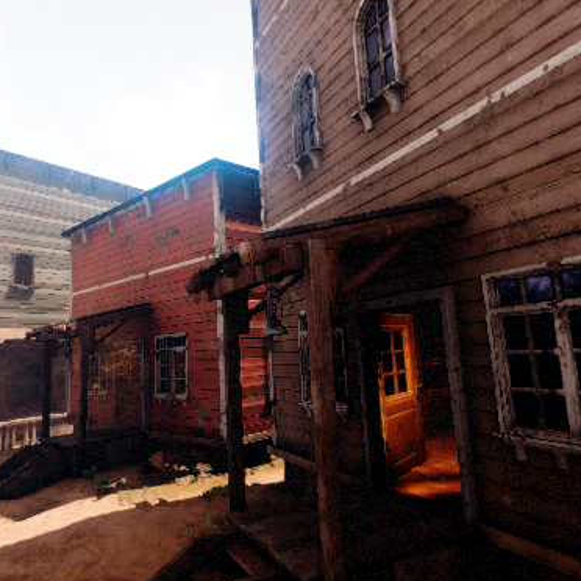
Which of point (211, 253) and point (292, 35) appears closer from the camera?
point (292, 35)

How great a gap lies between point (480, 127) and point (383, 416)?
375 centimetres

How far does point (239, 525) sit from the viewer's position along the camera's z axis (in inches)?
212

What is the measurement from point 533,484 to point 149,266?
35.5ft

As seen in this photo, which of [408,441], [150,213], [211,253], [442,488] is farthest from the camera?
[150,213]

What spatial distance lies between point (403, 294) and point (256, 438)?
6.55m

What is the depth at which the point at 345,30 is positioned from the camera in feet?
23.2

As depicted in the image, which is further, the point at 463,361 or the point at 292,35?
the point at 292,35

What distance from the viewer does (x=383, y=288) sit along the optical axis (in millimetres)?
6357

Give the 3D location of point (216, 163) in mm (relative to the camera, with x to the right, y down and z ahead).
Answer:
(-1681, -2895, 11089)

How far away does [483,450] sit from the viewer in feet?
16.3

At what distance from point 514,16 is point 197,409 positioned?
966cm

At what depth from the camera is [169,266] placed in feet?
41.2

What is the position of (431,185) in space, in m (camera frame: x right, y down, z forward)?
(1.57, -1.19, 5.52)

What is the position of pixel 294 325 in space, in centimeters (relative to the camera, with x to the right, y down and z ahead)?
(6, 58, 860)

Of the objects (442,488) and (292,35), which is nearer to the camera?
(442,488)

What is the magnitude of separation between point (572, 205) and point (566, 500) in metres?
2.40

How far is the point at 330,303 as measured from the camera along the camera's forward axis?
4.23m

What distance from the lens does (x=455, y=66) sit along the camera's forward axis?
519 cm

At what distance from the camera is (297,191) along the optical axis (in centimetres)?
850

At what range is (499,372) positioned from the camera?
474 cm

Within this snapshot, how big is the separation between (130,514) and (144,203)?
8.13 m

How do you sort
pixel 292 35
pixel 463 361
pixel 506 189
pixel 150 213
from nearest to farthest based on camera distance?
pixel 506 189
pixel 463 361
pixel 292 35
pixel 150 213
